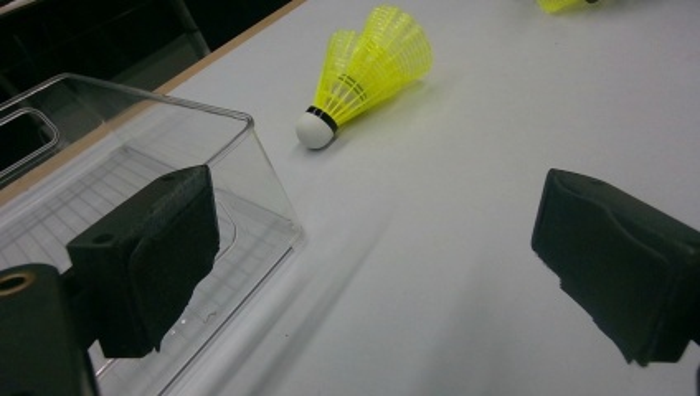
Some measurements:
<question>Estimate depth: the surface at <368, 99>.
A) 26.7 centimetres B) 6.2 centimetres C) 12.9 centimetres</question>
<answer>A</answer>
<question>Which object has the greater depth, the surface at <451, 149> or the surface at <426, 307>?
A) the surface at <451, 149> B) the surface at <426, 307></question>
<answer>A</answer>
<question>Find the distance between the surface at <139, 268> and the camera.
A) 6.8 centimetres B) 9.7 centimetres</question>
<answer>A</answer>
<question>Estimate depth: the surface at <471, 22>.
A) 36.0 centimetres B) 23.3 centimetres</question>
<answer>A</answer>
<question>what is distance of the surface at <202, 32> to the camera
A) 171.8 centimetres B) 313.9 centimetres</question>
<answer>A</answer>
<question>Looking at this photo, what's the depth of the surface at <190, 63>?
A) 300.6 centimetres B) 176.7 centimetres</question>
<answer>B</answer>
<question>How far is the surface at <190, 63> from the surface at <139, 268>?
A) 410.4 centimetres B) 197.8 centimetres</question>
<answer>B</answer>
